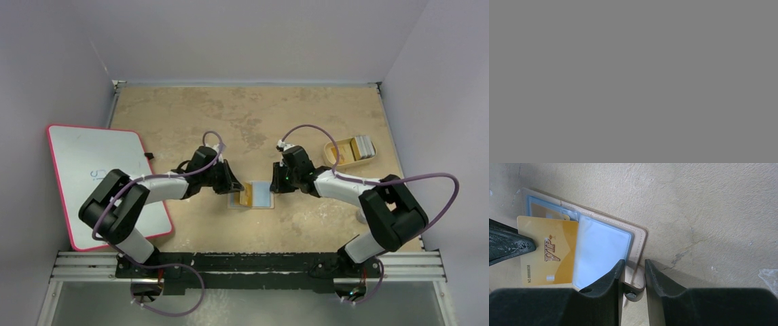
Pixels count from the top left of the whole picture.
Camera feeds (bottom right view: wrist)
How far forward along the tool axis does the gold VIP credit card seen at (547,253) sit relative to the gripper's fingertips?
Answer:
around 1.4cm
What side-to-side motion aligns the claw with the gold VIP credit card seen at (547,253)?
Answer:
left 9.5cm
